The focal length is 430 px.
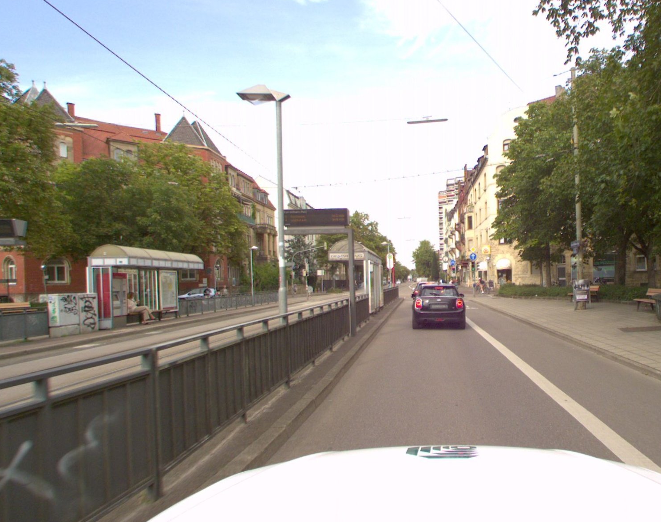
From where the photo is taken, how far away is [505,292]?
99.5ft

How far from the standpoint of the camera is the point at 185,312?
77.1 feet

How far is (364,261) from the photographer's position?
1685cm

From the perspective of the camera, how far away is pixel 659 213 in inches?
655

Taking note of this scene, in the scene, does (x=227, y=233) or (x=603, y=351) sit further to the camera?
(x=227, y=233)

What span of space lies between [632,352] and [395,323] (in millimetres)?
8640

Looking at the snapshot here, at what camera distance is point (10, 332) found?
575 inches

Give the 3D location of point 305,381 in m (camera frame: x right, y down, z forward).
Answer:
(-0.29, 1.66, 6.19)

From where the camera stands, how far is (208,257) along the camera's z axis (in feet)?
154

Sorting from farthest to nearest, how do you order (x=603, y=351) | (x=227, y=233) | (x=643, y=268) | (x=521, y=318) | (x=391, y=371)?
(x=227, y=233), (x=643, y=268), (x=521, y=318), (x=603, y=351), (x=391, y=371)

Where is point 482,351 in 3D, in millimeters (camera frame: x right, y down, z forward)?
(3232, 1900, 8610)

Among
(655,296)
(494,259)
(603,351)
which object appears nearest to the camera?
(603,351)

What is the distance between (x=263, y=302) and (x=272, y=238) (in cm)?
4144

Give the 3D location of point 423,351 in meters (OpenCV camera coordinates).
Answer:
(2.01, 1.92, 8.93)

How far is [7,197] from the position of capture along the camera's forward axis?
26.9 meters

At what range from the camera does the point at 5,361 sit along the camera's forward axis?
37.1ft

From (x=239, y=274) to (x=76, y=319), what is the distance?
40716 millimetres

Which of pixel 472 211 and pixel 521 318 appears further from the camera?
pixel 472 211

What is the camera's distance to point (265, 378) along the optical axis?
200 inches

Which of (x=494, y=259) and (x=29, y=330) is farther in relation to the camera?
(x=494, y=259)

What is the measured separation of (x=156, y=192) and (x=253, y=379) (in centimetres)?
3295

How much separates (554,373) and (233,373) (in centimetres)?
496

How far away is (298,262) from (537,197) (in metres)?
47.5
